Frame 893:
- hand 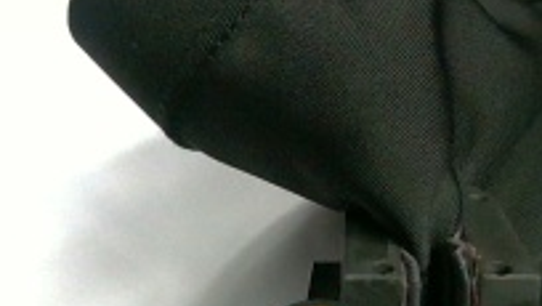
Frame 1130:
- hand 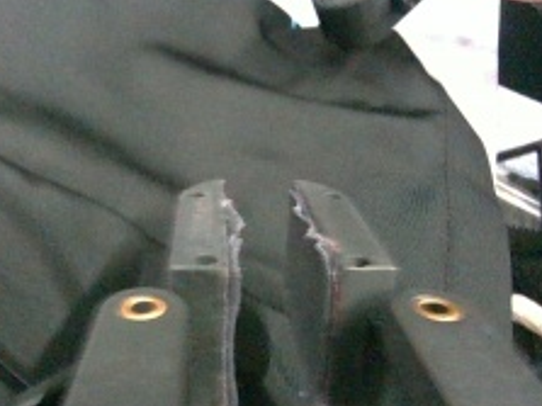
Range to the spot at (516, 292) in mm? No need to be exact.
Around 277 mm.

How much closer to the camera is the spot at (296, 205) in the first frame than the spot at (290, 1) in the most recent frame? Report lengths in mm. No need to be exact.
79 mm.

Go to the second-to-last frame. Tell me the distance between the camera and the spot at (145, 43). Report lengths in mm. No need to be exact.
Around 95 mm.

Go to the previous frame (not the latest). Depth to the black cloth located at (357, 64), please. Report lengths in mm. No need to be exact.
Around 90 mm.

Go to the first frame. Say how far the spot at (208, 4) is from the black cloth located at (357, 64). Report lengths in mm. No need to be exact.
Around 24 mm.

